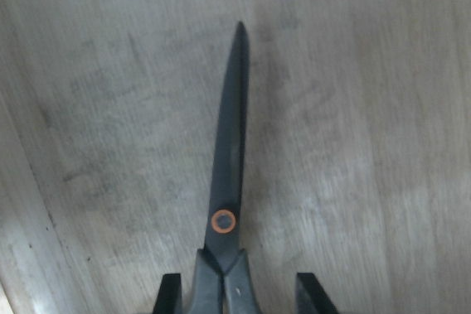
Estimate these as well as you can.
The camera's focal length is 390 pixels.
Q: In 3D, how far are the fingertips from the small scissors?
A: approximately 1.2 cm
